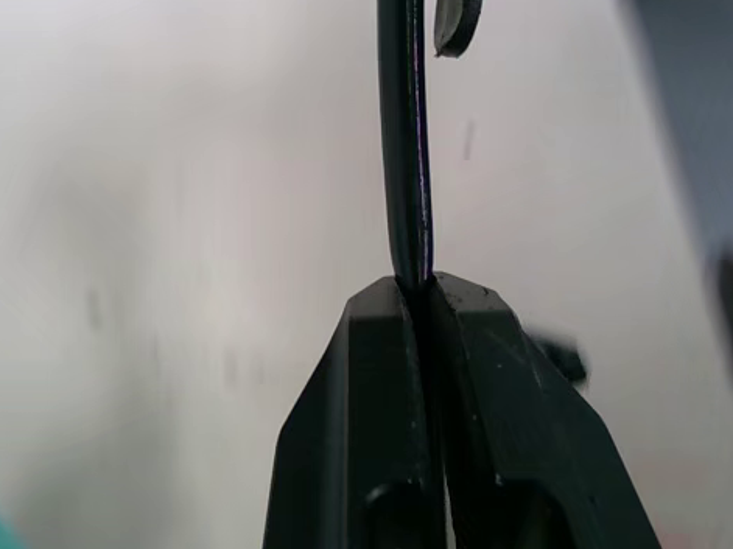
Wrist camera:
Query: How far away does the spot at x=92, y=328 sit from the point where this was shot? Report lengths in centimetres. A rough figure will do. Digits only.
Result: 19
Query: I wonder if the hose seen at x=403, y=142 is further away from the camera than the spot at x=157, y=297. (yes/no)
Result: No
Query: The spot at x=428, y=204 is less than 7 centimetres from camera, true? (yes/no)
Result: No
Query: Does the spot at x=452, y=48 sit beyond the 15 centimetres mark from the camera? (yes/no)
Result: No
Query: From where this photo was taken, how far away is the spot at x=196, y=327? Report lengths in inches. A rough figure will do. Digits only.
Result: 8
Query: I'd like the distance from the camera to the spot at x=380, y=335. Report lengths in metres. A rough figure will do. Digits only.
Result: 0.08
